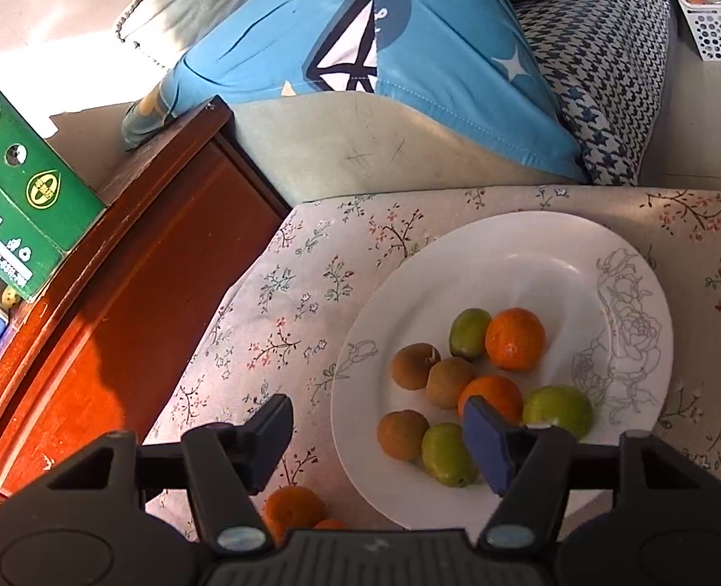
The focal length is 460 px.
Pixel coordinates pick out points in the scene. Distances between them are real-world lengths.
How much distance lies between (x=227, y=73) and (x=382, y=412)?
13.06 inches

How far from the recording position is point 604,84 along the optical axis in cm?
39.3

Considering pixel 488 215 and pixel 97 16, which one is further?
pixel 97 16

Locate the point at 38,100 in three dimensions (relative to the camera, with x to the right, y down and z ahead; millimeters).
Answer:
(-560, -333, 593)

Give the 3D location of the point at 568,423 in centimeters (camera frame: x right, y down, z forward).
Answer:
(8.9, 5.6, 17.6)

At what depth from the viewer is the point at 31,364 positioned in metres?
0.335

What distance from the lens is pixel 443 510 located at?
202 millimetres

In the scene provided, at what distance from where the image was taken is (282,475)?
0.943ft

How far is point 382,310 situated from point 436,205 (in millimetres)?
103

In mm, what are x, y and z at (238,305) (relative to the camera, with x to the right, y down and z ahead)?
(-122, 13, 446)

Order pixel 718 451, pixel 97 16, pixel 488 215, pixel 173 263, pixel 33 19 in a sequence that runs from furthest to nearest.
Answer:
pixel 97 16, pixel 33 19, pixel 173 263, pixel 488 215, pixel 718 451

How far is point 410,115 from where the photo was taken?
0.318m

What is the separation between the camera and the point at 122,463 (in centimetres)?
7.3

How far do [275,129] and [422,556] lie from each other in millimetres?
428

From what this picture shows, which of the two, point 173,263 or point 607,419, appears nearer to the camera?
point 607,419

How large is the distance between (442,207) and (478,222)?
0.053 metres

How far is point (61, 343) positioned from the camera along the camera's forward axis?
35.6 cm

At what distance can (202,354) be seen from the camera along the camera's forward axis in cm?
43.1

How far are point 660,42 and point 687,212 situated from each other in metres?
0.634

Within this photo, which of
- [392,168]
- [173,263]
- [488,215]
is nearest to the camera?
[488,215]

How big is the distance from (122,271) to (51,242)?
81 millimetres

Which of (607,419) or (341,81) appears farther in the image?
(341,81)

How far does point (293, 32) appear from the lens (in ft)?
1.003
